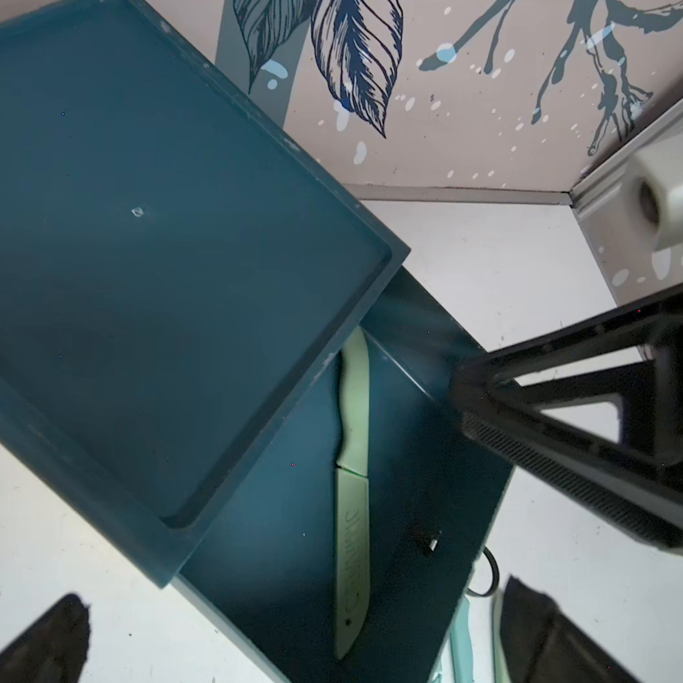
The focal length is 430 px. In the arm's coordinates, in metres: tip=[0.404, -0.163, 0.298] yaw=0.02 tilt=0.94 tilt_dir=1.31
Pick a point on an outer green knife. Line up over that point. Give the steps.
Outer green knife: at (358, 434)
Going straight down, the gripper lands at: (233, 596)
Error right in the picture ≈ 0.083 m
Error up in the picture ≈ 0.076 m
Picture right, in the arm's axes = (cos(yaw), sin(yaw)) = (cos(0.02), sin(0.02)) = (1.000, 0.020)
Picture up, in the arm's axes = (-sin(yaw), cos(yaw)) = (-0.020, 1.000)
Move = error right × picture right + error up × picture up = 0.083 × (1.000, 0.020) + 0.076 × (-0.020, 1.000) = (0.081, 0.078) m
Goal = tip + move = (0.404, -0.163) + (0.081, 0.078) = (0.485, -0.085) m
Length of the move = √(0.081² + 0.078²) = 0.112 m
Lined up before the move (within 0.02 m)? 0.112 ≥ 0.02, so no
